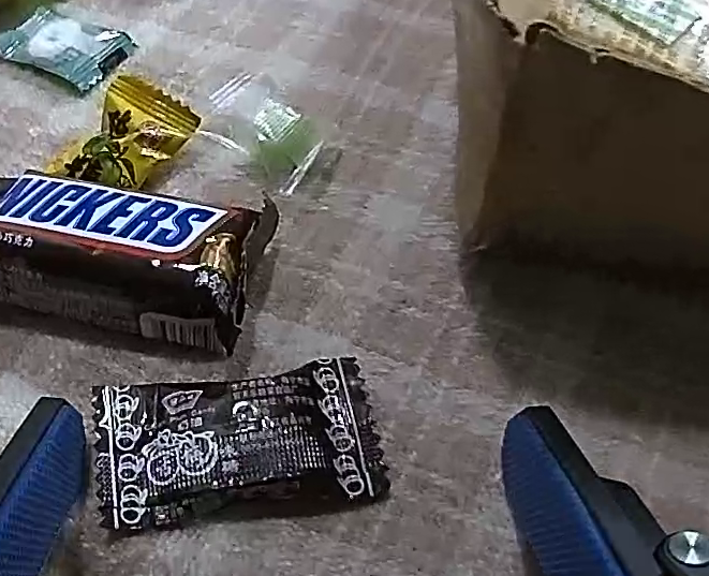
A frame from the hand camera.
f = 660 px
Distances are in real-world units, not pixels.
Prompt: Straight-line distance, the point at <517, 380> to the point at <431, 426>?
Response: 0.021 m

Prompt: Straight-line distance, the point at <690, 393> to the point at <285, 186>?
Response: 0.105 m

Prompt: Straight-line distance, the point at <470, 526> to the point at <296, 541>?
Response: 0.031 m

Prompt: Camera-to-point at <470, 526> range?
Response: 0.113 m

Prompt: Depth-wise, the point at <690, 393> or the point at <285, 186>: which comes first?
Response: the point at <690, 393>

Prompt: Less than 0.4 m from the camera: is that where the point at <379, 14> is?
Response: yes

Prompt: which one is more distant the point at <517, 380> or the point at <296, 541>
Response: the point at <517, 380>

